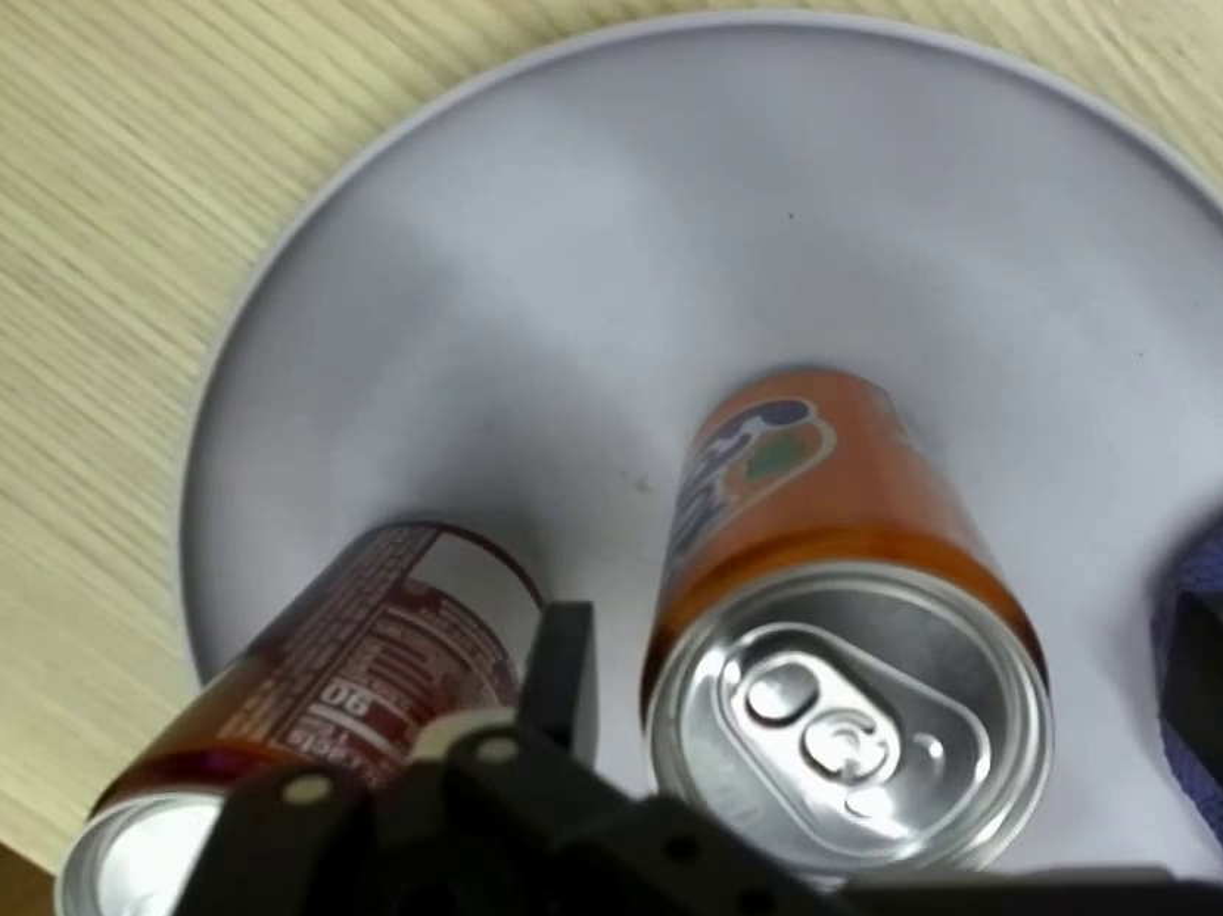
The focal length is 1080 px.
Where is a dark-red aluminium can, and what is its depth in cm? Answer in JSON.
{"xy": [319, 698], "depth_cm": 17.8}
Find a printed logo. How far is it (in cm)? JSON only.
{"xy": [761, 457], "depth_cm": 17.7}
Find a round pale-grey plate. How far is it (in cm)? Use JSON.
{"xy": [761, 177], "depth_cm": 21.5}
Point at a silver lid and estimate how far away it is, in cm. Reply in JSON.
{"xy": [849, 722], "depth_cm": 14.2}
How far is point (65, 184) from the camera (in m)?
0.231
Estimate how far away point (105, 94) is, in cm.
22.4
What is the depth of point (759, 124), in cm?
20.8
